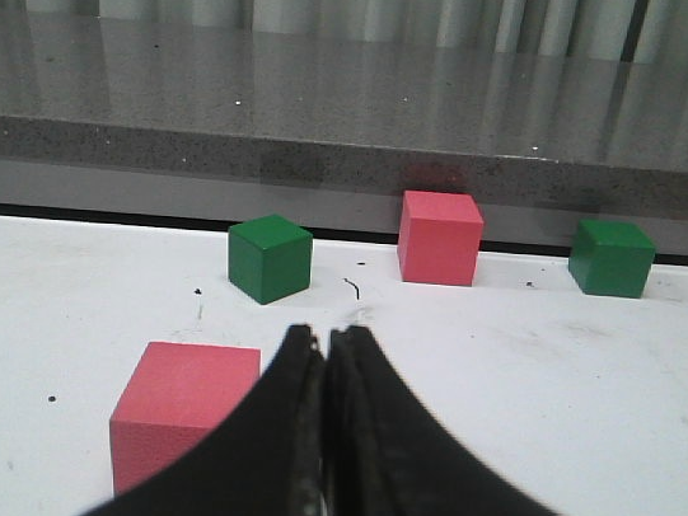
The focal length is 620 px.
What's the depth to the pink cube at (182, 407)? No need to be exact.

29 cm.

need distance the point at (528, 202) to the pink cube at (182, 407)
No need to be exact.

39 cm.

the depth at the point at (13, 345)? No need to be exact.

41 cm.

Judging by depth only, is the point at (416, 264) nearer to the viewer than the point at (324, 378)?

No.

Please compare the point at (107, 406) and the point at (584, 43) and say which is nearer to the camera.

The point at (107, 406).

Find the distance between the point at (528, 202) and the camera. No need to be exact.

57 cm.

